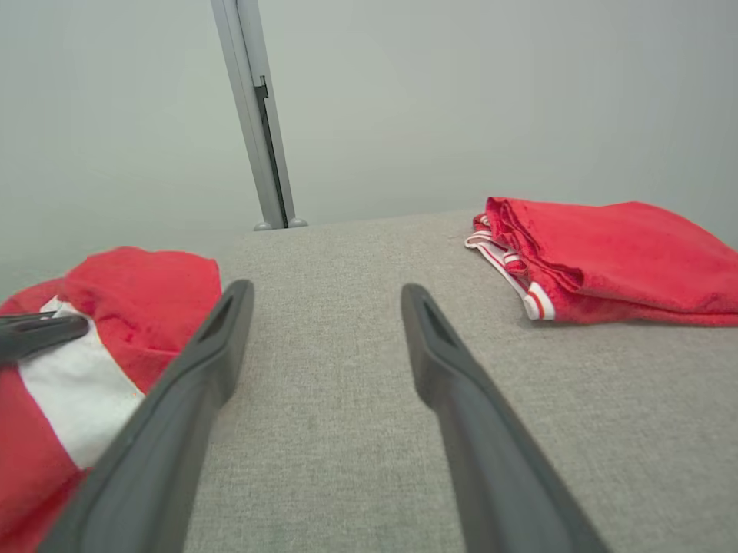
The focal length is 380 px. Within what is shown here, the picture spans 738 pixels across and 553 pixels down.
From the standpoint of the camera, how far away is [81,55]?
54.0cm

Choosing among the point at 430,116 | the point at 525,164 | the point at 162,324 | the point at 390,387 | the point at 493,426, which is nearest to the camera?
the point at 493,426

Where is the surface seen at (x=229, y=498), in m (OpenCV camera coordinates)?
(-0.068, 0.109, 0.178)

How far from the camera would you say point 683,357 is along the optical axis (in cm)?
24.3

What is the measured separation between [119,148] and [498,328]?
69.5 centimetres

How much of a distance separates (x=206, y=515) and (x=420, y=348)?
6.17 inches

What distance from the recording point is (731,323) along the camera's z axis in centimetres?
26.5

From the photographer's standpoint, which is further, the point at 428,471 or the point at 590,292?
the point at 590,292

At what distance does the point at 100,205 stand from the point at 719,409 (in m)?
0.878

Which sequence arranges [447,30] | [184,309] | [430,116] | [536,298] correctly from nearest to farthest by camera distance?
[184,309], [536,298], [447,30], [430,116]

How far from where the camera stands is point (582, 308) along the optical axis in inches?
10.12

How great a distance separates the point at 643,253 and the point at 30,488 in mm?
397

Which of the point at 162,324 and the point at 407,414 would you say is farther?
the point at 407,414

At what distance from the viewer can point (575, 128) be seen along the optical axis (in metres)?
0.664

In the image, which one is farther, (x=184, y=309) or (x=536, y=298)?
(x=536, y=298)

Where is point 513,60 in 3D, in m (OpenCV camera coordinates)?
(0.224, -0.338, 0.597)

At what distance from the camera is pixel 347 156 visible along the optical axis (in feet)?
2.182

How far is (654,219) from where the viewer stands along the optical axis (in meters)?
0.345

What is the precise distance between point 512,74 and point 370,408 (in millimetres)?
603

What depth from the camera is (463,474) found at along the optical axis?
68 millimetres

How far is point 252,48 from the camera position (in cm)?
56.3

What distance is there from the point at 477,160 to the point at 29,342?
67.8 centimetres

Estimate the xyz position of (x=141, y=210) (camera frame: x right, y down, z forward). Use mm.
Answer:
(-445, -131, 690)
